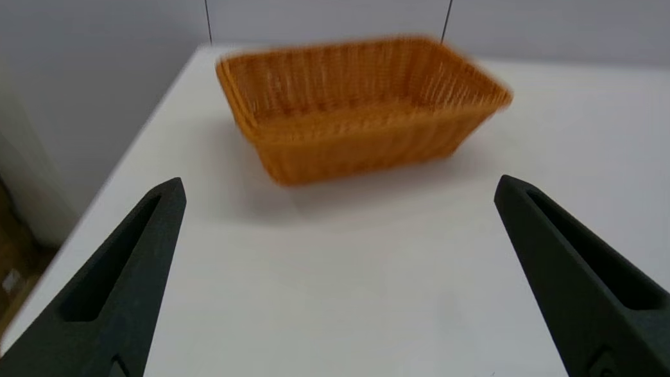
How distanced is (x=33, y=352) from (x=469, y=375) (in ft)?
1.012

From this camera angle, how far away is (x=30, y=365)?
0.061m

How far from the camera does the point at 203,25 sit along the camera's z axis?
675mm

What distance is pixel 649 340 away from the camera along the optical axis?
0.229 ft

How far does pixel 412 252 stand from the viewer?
1.289ft

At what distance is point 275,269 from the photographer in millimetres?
365

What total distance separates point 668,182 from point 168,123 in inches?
24.05

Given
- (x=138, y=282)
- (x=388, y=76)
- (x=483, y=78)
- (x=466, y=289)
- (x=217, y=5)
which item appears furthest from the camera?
(x=217, y=5)

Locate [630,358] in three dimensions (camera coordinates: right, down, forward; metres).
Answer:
(0.051, 0.029, 0.072)

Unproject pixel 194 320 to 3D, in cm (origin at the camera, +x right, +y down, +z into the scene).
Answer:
(-11.3, 10.5, 32.1)

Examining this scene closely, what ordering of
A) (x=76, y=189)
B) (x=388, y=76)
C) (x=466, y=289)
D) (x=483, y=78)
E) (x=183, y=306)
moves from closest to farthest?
(x=183, y=306), (x=466, y=289), (x=483, y=78), (x=388, y=76), (x=76, y=189)

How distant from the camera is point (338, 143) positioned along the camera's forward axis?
39.6 cm

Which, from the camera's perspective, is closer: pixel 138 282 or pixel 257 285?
pixel 138 282

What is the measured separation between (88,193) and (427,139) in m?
0.825

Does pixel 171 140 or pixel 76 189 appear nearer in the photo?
pixel 171 140

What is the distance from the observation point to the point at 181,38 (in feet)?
2.254

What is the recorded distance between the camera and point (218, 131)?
20.22 inches

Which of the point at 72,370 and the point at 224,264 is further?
the point at 224,264

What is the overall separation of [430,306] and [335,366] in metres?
0.099

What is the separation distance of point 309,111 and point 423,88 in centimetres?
15.7

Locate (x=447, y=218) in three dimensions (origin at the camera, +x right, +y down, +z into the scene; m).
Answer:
(0.115, 0.032, 0.432)

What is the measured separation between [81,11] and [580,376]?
0.795 metres

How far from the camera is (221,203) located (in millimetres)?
421
